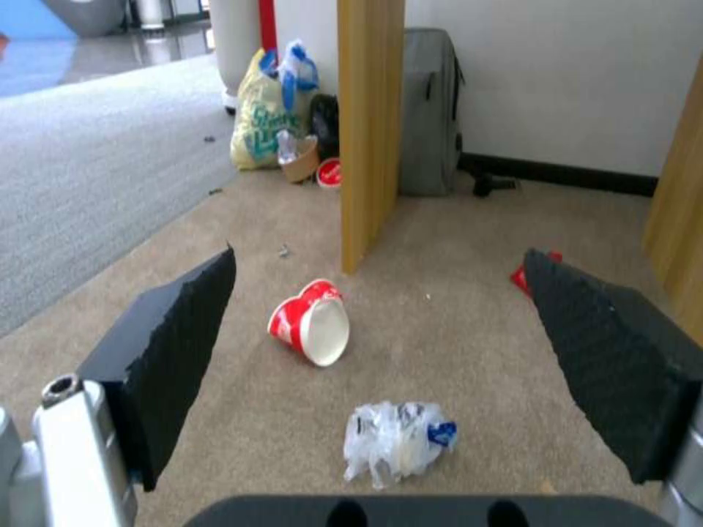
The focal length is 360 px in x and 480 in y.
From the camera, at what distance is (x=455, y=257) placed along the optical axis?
870 millimetres

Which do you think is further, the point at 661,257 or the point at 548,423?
the point at 661,257

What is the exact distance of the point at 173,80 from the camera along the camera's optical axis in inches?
107.45

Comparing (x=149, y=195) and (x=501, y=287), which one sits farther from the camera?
(x=149, y=195)

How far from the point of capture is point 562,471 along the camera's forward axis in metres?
0.48

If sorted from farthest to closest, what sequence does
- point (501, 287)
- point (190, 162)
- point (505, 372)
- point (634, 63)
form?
point (190, 162)
point (634, 63)
point (501, 287)
point (505, 372)

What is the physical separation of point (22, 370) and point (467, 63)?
128.4cm

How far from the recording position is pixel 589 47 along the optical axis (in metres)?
1.03

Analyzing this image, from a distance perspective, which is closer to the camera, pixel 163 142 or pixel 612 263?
pixel 612 263

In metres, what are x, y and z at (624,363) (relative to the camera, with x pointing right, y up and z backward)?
(0.062, -0.017, -0.080)

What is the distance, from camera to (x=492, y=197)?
1106 millimetres

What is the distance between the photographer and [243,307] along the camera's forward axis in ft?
2.45

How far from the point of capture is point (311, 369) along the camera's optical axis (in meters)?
0.62

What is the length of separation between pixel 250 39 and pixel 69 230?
1.00m

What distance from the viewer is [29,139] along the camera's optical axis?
162.4 centimetres

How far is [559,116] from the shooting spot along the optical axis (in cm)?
111.6

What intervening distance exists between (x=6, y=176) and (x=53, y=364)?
106.5 centimetres

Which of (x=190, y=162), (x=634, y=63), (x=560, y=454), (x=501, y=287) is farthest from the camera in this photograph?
(x=190, y=162)

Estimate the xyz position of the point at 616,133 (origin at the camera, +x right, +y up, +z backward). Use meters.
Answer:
(0.817, 0.302, -1.074)

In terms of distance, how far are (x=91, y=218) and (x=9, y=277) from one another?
9.93 inches

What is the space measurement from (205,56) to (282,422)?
3919mm

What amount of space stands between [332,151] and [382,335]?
28.16 inches

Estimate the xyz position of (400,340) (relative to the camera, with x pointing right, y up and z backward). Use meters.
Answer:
(0.091, -0.109, -0.668)
